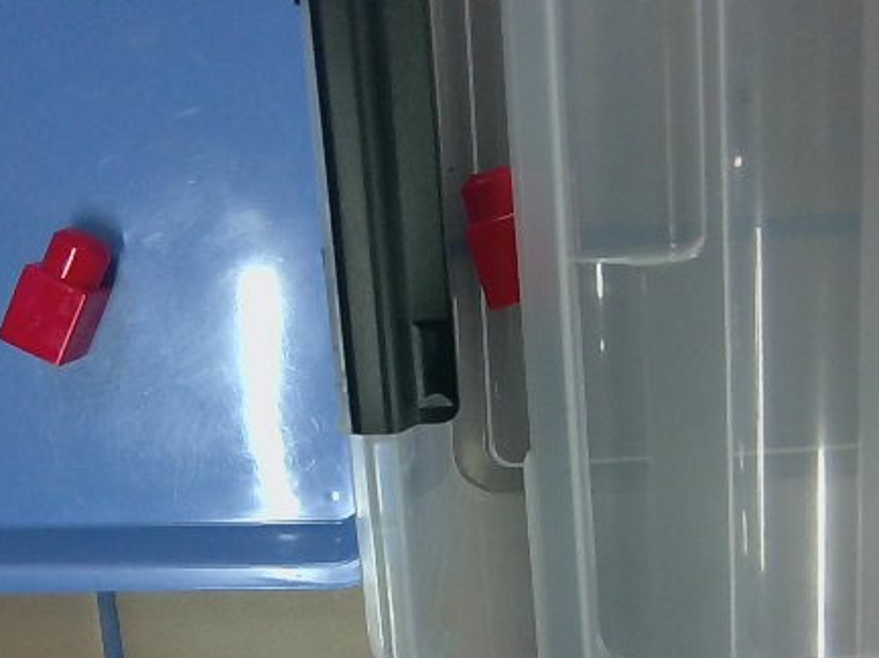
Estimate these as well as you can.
**Question:** How long is the red block at (59, 297) physically?
**Answer:** About 58 millimetres.

**Question:** How far is the red block at (59, 297) from me, looking through this camera?
**Answer:** About 418 millimetres.

